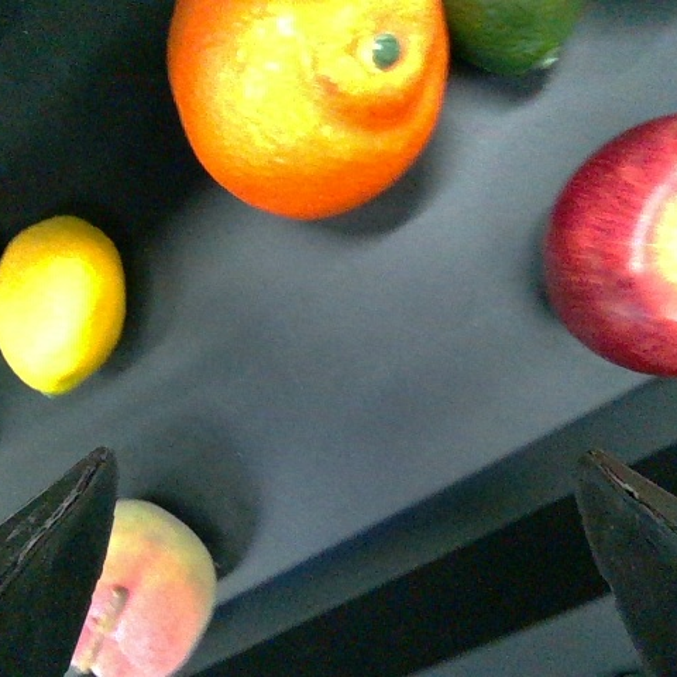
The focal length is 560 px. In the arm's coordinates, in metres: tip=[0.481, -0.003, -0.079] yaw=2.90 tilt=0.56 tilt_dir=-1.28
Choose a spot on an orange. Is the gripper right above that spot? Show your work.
Orange: at (310, 99)
Going straight down, the gripper lands at: (419, 381)
Offset right in the image ≈ -0.024 m
Offset up in the image ≈ 0.088 m
Image right, in the arm's axes = (cos(yaw), sin(yaw)) = (cos(2.90), sin(2.90)) = (-0.971, 0.239)
Image up, in the arm's axes = (-sin(yaw), cos(yaw)) = (-0.239, -0.971)
Move = offset right × image right + offset up × image up = -0.024 × (-0.971, 0.239) + 0.088 × (-0.239, -0.971) = (0.002, -0.091) m
Target = tip + move = (0.481, -0.003) + (0.002, -0.091) = (0.483, -0.094) m
Distance to move = √(0.002² + (-0.091)²) = 0.091 m
Lined up (within 0.02 m)? 0.091 ≥ 0.02, so no
